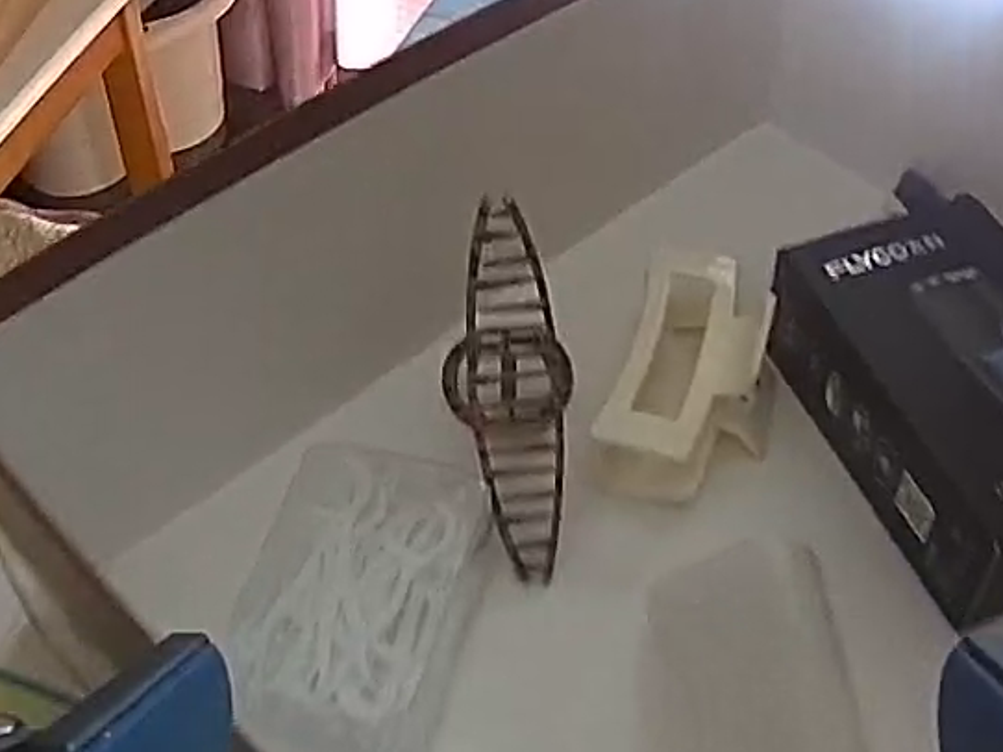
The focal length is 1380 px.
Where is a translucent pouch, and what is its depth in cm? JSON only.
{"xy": [752, 697], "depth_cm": 37.9}
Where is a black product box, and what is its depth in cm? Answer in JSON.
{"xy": [989, 423], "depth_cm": 39.5}
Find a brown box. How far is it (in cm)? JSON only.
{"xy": [167, 232], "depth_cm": 35.5}
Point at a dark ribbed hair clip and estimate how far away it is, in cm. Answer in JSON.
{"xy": [515, 382], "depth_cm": 42.7}
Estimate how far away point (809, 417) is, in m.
0.453
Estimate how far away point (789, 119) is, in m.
0.553
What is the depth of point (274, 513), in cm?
42.0
